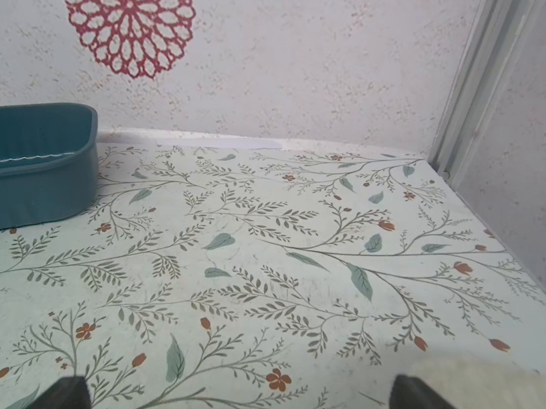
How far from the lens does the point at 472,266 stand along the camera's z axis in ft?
1.059

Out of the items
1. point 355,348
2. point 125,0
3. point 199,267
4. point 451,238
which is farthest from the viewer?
point 125,0

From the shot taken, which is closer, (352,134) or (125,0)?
(125,0)

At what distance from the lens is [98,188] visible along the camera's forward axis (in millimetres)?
370

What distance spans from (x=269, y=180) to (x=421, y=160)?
23.2cm

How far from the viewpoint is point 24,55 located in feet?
1.428

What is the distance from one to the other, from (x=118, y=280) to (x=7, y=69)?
395 mm

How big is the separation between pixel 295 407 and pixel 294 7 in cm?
43.2

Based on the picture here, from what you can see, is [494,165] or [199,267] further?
[494,165]

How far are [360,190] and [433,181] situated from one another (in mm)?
105

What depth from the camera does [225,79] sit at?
47.9 cm

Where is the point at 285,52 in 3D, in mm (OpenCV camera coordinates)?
(15, -198, 468)

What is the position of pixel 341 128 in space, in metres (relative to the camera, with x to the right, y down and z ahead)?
(0.103, -0.109, 0.528)

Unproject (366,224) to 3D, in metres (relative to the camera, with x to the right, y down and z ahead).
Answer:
(0.096, 0.020, 0.361)

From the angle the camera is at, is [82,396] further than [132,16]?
No

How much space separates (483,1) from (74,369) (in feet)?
1.892

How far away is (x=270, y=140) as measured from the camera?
515 mm

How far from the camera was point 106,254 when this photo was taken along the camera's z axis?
287mm

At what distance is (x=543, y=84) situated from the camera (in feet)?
1.296

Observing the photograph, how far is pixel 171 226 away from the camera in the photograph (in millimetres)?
328

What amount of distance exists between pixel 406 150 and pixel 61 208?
1.612ft

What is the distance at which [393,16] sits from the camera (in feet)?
1.505

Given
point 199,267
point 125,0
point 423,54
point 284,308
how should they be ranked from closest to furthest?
point 284,308
point 199,267
point 125,0
point 423,54
